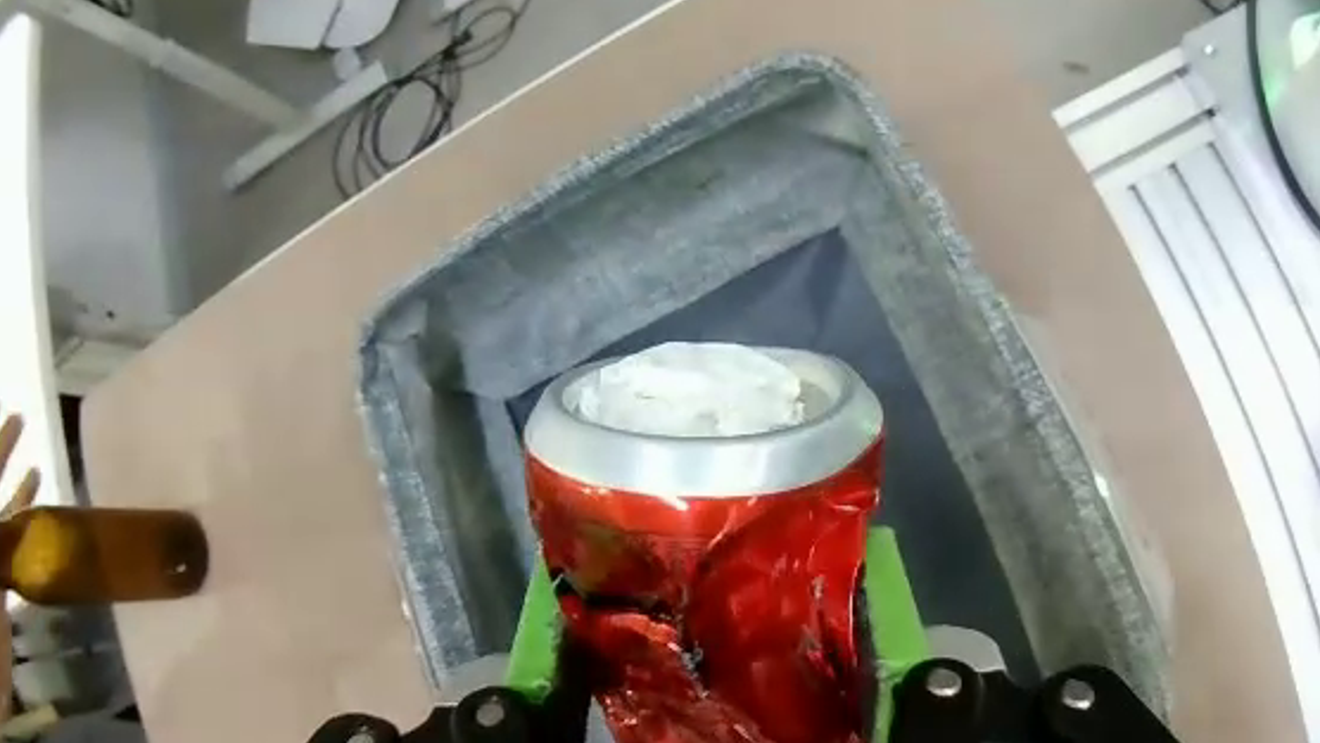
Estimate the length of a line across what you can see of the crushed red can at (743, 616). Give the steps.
Real size ≈ 4.0 cm
Edge pixels: (568, 626), (852, 611)
Apparent size = √((852 − 568)² + (626 − 611)²) = 284 px
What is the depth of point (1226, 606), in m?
0.247
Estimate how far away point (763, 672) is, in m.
0.109
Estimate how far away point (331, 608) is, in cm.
42.0
